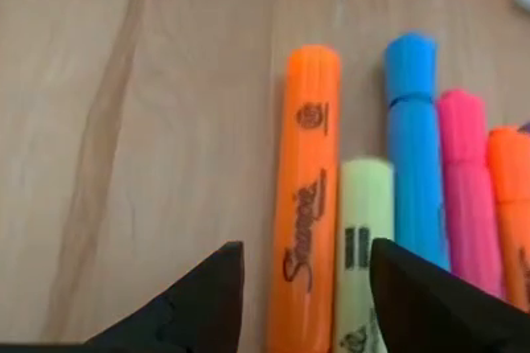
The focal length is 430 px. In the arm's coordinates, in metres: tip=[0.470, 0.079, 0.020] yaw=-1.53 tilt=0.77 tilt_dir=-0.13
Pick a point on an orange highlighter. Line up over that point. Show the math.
Orange highlighter: at (307, 234)
Where the gripper would land: (303, 255)
Error right in the image ≈ 0.001 m
Error up in the image ≈ 0.005 m
Image right, in the arm's axes = (cos(yaw), sin(yaw)) = (cos(-1.53), sin(-1.53)) = (0.041, -0.999)
Image up, in the arm's axes = (-sin(yaw), cos(yaw)) = (0.999, 0.041)
Move = error right · image right + error up · image up = 0.001 · (0.041, -0.999) + 0.005 · (0.999, 0.041) = (0.005, -0.001) m
Goal = tip + move = (0.470, 0.079) + (0.005, -0.001) = (0.475, 0.078) m
Distance to move = √(0.005² + (-0.001)²) = 0.005 m
Already lined up (within 0.02 m)? 0.005 < 0.02, so yes
